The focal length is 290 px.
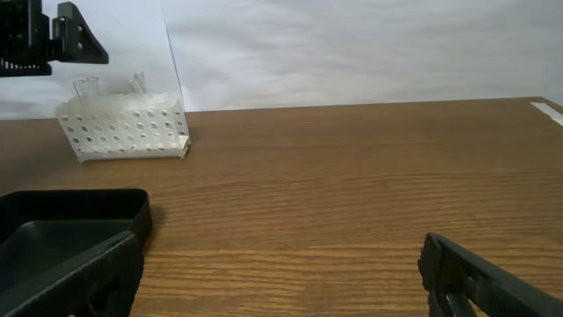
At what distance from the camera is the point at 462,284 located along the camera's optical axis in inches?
2.96

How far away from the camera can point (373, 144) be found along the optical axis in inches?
18.88

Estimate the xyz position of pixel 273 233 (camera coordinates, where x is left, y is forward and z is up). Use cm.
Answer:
(0.8, 32.6, -8.2)

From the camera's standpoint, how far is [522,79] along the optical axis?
59.2 cm

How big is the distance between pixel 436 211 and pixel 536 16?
0.47m

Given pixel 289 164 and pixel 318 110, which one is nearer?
pixel 289 164

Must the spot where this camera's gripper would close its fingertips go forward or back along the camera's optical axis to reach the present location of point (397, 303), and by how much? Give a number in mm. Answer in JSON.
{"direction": "forward", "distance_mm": 153}

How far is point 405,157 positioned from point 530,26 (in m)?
0.38

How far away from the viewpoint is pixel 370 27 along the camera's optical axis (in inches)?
21.16

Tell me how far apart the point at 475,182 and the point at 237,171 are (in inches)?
12.98

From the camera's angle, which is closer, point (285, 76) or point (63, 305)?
point (63, 305)

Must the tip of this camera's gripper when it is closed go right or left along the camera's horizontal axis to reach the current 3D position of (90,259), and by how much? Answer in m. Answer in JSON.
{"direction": "left", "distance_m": 0.051}

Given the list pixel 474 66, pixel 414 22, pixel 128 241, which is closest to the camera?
pixel 128 241

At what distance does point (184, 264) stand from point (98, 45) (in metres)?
0.30

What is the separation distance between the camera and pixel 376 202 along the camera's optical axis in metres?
0.36

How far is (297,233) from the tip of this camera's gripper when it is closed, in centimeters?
23.1

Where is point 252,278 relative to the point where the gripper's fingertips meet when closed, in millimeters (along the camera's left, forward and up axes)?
(27, 180, -84)

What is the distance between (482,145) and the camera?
461 mm

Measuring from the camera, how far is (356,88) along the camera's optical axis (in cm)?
60.4

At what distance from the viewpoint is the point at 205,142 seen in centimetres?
51.3

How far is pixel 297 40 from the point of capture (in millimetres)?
552

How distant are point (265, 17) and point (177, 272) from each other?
45.6 cm

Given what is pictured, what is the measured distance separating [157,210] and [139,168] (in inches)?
4.64

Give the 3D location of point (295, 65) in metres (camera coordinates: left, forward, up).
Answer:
(-0.030, 0.579, 0.192)

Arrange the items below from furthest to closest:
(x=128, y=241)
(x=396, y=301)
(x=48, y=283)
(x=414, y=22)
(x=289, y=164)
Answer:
(x=414, y=22) > (x=289, y=164) > (x=396, y=301) > (x=128, y=241) > (x=48, y=283)

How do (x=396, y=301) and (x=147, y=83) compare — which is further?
(x=147, y=83)

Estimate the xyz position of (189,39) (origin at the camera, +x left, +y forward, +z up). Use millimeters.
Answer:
(175, 554, 236)
